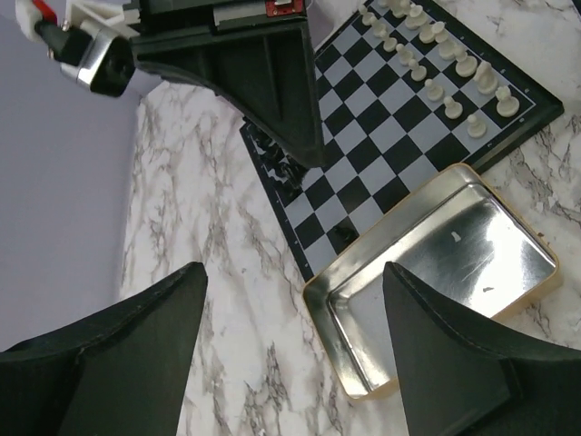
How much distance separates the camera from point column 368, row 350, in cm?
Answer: Approximately 36.3 centimetres.
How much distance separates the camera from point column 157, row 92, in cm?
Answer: Approximately 81.3 centimetres.
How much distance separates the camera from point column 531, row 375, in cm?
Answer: Approximately 4.8 centimetres.
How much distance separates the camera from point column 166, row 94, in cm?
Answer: Approximately 78.5 centimetres.
